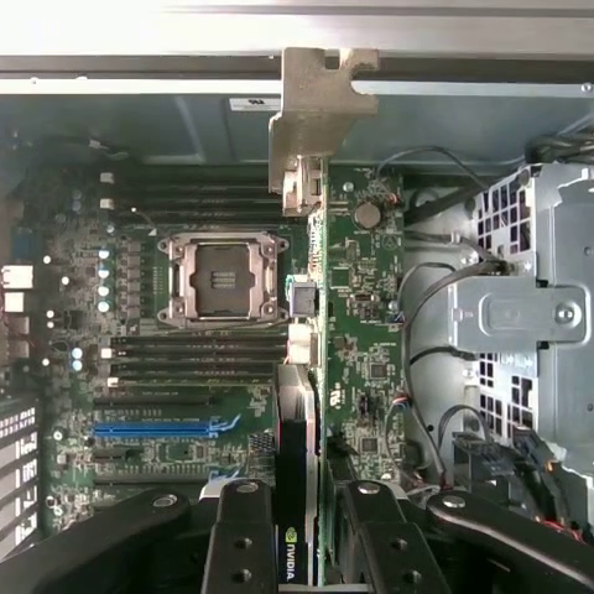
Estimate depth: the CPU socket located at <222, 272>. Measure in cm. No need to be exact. The camera is 38 centimetres from the CPU socket located at <222, 272>.
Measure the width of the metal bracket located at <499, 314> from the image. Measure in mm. Just about 47 millimetres.
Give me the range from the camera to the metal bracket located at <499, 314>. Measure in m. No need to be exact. 0.31 metres, roughly.
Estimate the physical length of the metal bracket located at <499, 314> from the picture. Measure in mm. My estimate is 85 millimetres.
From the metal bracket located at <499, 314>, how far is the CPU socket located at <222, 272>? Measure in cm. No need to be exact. Around 20 centimetres, point to point.
